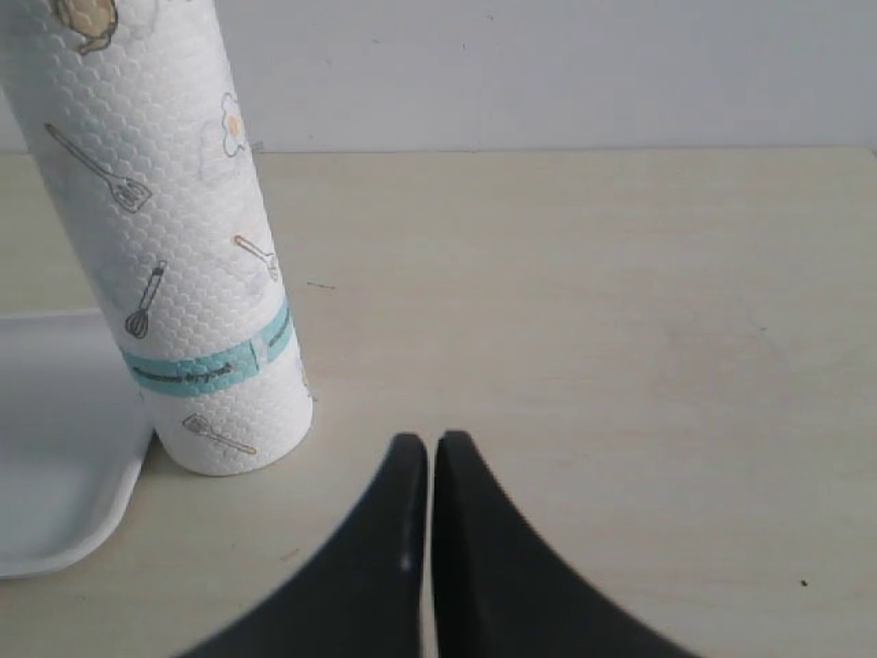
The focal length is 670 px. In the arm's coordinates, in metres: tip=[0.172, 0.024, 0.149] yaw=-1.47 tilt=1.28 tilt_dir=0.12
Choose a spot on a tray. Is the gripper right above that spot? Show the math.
Tray: pixel (74, 428)
Where the gripper would land: below the picture
Offset right in the picture: about -0.207 m
Offset up in the picture: about 0.183 m
Picture right, in the arm's axes = (cos(yaw), sin(yaw)) = (cos(-1.47), sin(-1.47)) = (0.101, -0.995)
Picture up, in the arm's axes = (-sin(yaw), cos(yaw)) = (0.995, 0.101)
Move = offset right * picture right + offset up * picture up = -0.207 * (0.101, -0.995) + 0.183 * (0.995, 0.101) = (0.161, 0.224) m
Goal = tip + move = (0.172, 0.024) + (0.161, 0.224) = (0.333, 0.248) m
Distance to move = sqrt(0.161^2 + 0.224^2) = 0.276 m
Lined up (within 0.02 m)? 0.276 >= 0.02, so no
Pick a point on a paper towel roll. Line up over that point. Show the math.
Paper towel roll: pixel (119, 88)
Where the gripper would land: below the picture
Offset right in the picture: about -0.104 m
Offset up in the picture: about 0.151 m
Picture right, in the arm's axes = (cos(yaw), sin(yaw)) = (cos(-1.47), sin(-1.47)) = (0.101, -0.995)
Picture up, in the arm's axes = (-sin(yaw), cos(yaw)) = (0.995, 0.101)
Move = offset right * picture right + offset up * picture up = -0.104 * (0.101, -0.995) + 0.151 * (0.995, 0.101) = (0.140, 0.119) m
Goal = tip + move = (0.172, 0.024) + (0.140, 0.119) = (0.312, 0.143) m
Distance to move = sqrt(0.140^2 + 0.119^2) = 0.184 m
Lined up before the move (within 0.02 m)? 0.184 >= 0.02, so no
